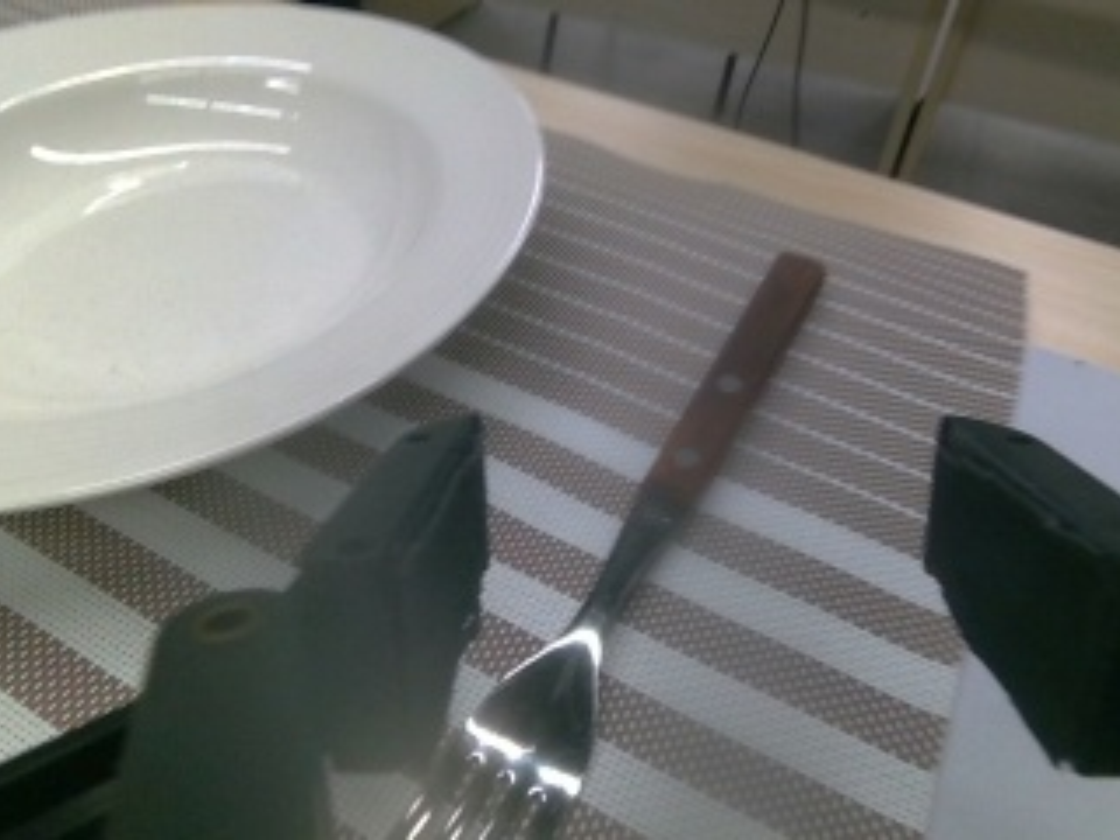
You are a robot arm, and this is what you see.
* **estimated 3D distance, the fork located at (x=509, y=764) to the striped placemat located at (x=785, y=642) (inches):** 2.3
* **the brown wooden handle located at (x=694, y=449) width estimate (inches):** 0.6
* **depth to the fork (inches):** 5.4
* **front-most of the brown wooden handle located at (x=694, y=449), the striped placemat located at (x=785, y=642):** striped placemat
